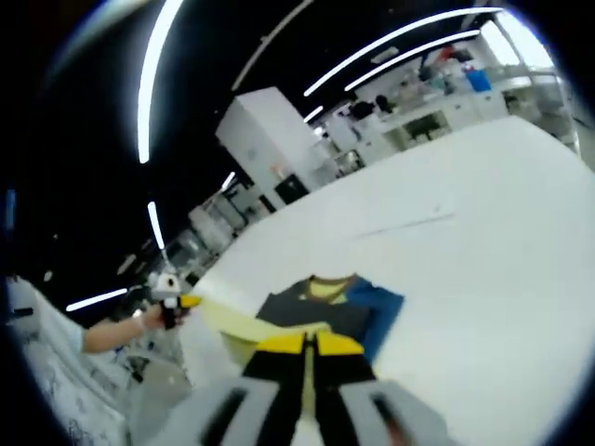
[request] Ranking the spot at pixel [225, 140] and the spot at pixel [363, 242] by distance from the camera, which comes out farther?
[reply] The spot at pixel [225, 140] lies farther out.
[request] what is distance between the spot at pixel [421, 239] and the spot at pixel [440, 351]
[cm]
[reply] Roughly 21.7 cm in a straight line.
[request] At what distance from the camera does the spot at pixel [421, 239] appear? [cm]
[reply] Estimated at 31.8 cm.
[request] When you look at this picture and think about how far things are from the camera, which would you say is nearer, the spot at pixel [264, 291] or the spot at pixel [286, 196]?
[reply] The spot at pixel [264, 291] is the nearer one.
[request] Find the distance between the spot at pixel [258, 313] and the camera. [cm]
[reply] 45.5 cm.
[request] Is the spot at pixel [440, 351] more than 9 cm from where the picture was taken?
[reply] Yes.
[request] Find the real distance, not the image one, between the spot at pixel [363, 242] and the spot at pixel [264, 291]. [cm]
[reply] ~32.7 cm
